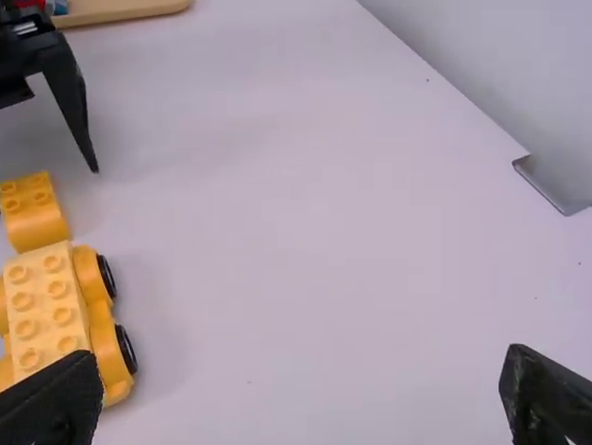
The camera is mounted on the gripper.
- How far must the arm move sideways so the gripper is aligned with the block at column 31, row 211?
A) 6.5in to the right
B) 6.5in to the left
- B)
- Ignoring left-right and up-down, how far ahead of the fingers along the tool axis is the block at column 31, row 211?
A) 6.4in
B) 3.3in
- A)
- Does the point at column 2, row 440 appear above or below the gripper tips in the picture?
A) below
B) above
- A)
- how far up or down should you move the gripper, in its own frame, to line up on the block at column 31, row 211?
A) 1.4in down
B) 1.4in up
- A)
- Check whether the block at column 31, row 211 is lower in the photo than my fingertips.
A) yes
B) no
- B)
